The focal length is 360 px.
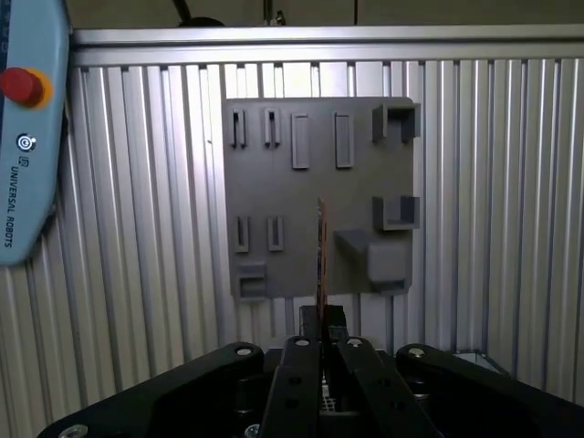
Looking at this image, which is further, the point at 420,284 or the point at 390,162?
the point at 420,284

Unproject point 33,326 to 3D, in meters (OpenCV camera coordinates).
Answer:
(-0.284, 0.113, 0.391)

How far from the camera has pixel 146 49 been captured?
1.218ft

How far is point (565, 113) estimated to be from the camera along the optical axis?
16.20 inches

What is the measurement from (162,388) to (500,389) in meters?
0.09

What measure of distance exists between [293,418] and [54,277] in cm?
40.2

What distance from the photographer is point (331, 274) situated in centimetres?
40.7

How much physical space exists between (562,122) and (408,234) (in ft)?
0.73

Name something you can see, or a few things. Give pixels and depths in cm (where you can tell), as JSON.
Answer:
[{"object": "light blue pendant", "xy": [27, 137], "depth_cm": 33.1}, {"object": "ram", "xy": [321, 241]}, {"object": "tray", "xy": [275, 182], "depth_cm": 38.6}]

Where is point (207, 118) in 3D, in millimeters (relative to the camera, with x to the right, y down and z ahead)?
(-90, -111, 381)

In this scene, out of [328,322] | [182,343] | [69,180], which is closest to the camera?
[328,322]

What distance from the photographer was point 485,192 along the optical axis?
1.359 ft

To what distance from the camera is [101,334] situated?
397mm

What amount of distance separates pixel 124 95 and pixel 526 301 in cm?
51.7

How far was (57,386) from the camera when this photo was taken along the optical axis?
0.40 meters

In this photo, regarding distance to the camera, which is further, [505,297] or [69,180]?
[505,297]

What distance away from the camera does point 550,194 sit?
421mm

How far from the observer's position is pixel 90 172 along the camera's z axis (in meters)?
0.38
